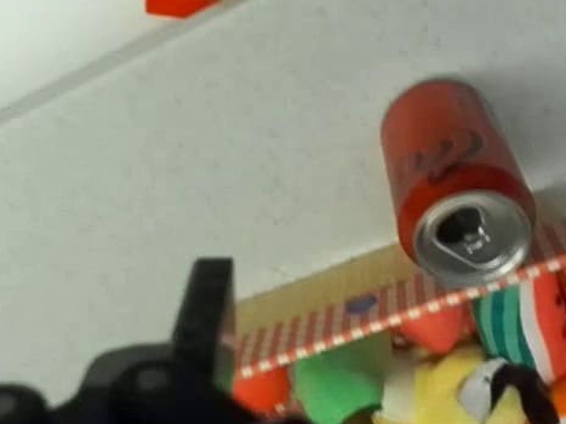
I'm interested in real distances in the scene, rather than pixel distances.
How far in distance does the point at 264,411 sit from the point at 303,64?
21.5 cm

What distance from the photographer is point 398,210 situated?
1.397 feet

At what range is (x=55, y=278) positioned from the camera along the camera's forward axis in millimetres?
566

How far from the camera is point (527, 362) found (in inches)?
20.50

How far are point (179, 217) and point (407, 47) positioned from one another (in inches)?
6.75

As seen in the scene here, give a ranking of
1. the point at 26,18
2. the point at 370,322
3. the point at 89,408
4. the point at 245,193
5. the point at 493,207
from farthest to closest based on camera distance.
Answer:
the point at 26,18 → the point at 245,193 → the point at 370,322 → the point at 493,207 → the point at 89,408

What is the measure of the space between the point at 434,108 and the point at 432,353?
17.4 cm

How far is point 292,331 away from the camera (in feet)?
1.621

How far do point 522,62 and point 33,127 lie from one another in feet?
0.915

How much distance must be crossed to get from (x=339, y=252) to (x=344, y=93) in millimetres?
109

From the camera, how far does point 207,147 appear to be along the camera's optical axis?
51.7 cm

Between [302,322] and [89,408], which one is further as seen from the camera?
[302,322]

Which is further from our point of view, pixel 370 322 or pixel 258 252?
pixel 258 252

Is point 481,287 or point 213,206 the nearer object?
point 481,287

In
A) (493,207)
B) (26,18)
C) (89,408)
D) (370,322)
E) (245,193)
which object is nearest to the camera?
(89,408)

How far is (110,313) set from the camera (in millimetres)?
582

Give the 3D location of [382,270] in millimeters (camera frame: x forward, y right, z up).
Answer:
(521, 58, -34)

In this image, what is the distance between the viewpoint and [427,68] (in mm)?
491

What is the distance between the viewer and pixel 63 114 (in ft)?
1.662

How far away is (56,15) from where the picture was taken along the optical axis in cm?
63.3

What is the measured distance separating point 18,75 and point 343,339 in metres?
0.339

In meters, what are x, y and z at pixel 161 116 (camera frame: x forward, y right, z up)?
(0.506, -0.069, 0.054)

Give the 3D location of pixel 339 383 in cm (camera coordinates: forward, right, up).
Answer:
(48.5, 3.1, -9.3)
